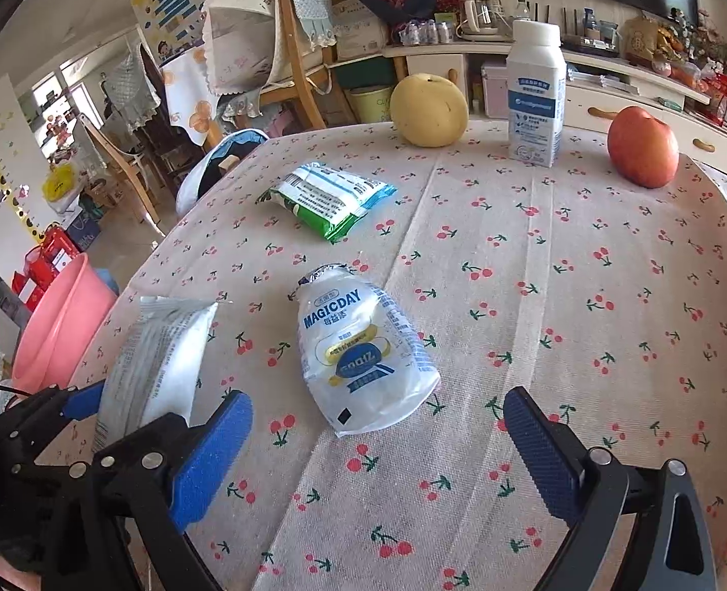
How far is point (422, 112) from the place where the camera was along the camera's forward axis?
0.252 m

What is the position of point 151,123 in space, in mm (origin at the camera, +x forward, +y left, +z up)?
(1072, 1024, 822)

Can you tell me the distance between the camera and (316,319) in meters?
0.154

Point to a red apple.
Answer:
[643,147]

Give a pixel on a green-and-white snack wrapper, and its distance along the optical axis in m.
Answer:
(328, 197), 0.240 m

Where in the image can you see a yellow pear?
(429, 108)

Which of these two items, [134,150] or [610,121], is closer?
[610,121]

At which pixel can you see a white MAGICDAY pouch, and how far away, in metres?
(362, 355), 0.141 metres

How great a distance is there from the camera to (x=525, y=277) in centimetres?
16.5

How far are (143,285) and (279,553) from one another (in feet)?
0.951

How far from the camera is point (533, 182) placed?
21.8 cm

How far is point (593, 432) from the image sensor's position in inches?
4.01

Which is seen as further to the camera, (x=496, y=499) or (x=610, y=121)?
(x=610, y=121)

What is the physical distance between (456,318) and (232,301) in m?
0.154

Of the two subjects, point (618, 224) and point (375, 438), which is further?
point (618, 224)

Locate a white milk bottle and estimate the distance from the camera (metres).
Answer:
[536, 90], 0.183 metres

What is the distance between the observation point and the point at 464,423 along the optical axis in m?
0.125

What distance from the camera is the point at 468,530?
0.094 m

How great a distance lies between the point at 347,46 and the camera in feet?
3.756

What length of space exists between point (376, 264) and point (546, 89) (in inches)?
7.83

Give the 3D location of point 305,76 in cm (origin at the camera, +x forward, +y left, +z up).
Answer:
(106.3, 25.6, 91.6)

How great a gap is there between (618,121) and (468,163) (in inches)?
6.33
